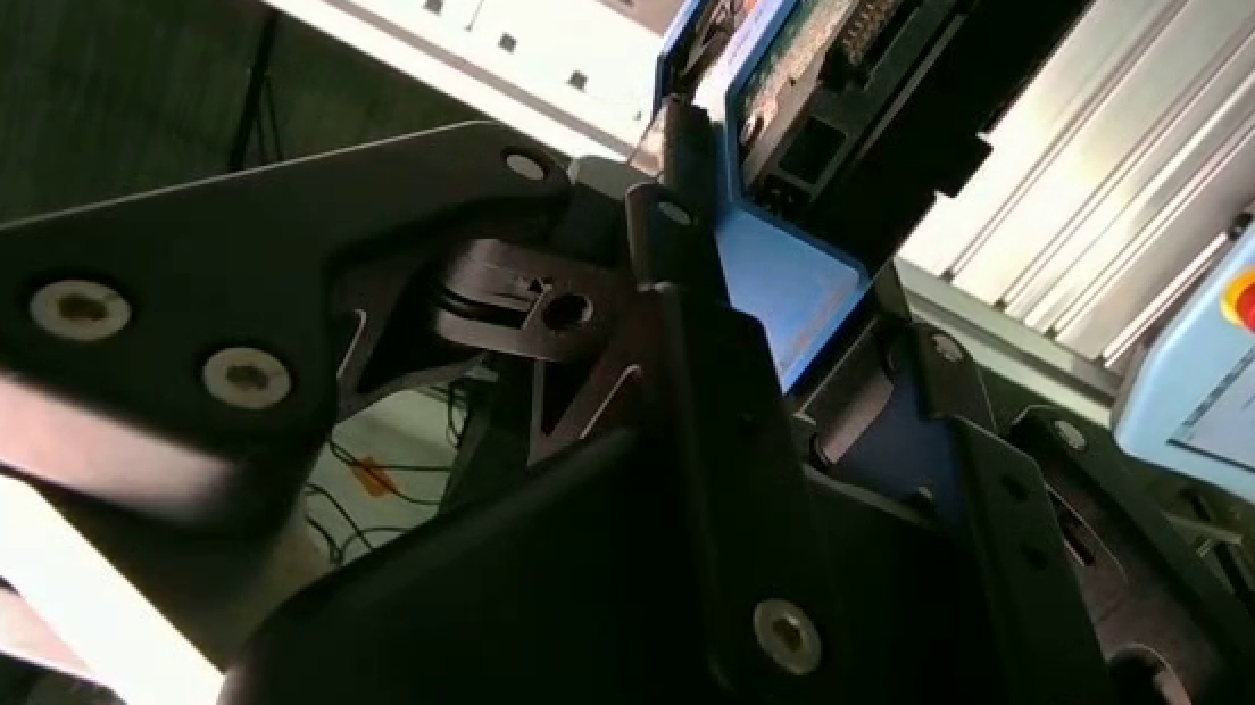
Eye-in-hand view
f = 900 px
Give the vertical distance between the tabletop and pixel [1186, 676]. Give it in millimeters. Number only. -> 384
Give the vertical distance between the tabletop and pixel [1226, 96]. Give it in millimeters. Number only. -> 0
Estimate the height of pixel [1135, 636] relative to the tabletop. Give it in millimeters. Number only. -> 378
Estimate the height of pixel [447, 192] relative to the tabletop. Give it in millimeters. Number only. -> 358
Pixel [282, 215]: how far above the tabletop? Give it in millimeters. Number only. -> 372
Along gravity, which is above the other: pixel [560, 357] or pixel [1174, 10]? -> pixel [560, 357]
